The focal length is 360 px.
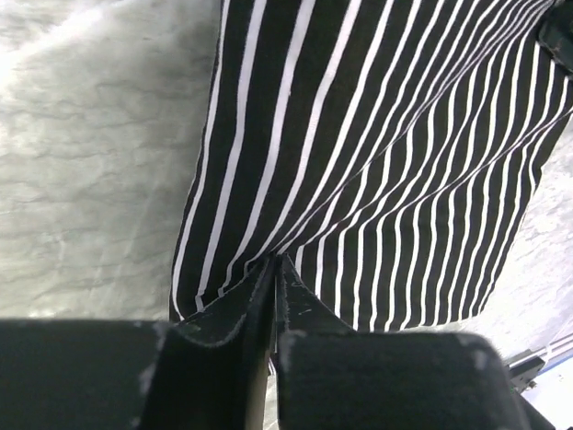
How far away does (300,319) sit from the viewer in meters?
0.08

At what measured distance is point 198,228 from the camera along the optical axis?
12.6 cm

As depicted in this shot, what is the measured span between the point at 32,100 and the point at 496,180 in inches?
7.88

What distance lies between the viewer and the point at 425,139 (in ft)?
0.50

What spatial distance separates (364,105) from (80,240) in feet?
0.34

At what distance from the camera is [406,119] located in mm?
140

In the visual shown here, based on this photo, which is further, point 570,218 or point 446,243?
point 570,218

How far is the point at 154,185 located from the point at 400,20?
0.314 feet

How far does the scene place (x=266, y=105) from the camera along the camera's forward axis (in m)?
0.11

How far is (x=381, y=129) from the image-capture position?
0.14m

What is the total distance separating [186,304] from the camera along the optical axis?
0.442ft

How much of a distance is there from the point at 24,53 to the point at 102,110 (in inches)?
0.80

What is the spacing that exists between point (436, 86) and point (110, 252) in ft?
0.44

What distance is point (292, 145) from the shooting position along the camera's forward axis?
11.9 cm

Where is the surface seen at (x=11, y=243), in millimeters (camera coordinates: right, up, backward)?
(-82, -8, -106)

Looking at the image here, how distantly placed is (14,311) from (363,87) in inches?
5.43

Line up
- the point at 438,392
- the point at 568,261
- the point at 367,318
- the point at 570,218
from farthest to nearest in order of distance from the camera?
1. the point at 568,261
2. the point at 570,218
3. the point at 367,318
4. the point at 438,392

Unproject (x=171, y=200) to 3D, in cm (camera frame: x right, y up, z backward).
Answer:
(-3.9, 0.5, -12.3)

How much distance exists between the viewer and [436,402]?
0.097 ft

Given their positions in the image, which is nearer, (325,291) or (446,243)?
(325,291)

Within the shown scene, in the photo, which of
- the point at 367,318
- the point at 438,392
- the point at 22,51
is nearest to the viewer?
the point at 438,392

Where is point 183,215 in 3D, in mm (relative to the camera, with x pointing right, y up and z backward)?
(-37, 0, -128)
